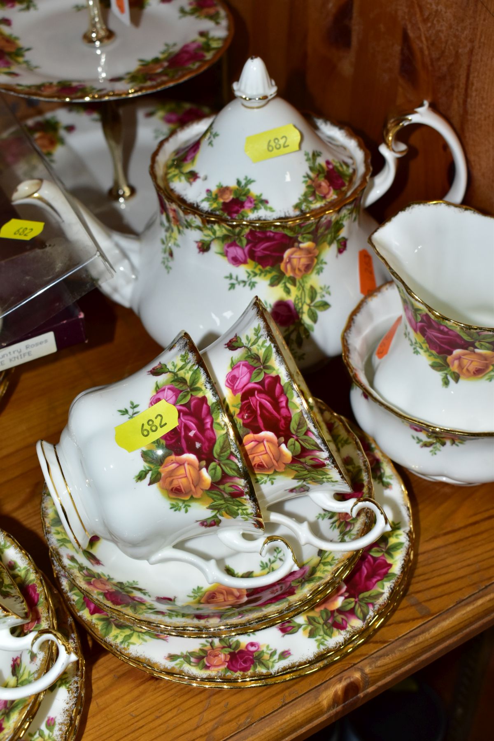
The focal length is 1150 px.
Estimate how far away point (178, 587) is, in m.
0.519
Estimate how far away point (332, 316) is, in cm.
58.2
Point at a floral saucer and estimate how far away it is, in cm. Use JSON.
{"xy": [286, 637], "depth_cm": 50.3}
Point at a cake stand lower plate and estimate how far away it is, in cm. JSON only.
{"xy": [95, 161], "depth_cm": 75.5}
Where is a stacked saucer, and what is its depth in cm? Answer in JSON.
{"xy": [213, 506], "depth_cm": 48.3}
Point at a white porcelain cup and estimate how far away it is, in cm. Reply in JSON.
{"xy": [157, 468], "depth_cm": 47.7}
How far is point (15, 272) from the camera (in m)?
0.577
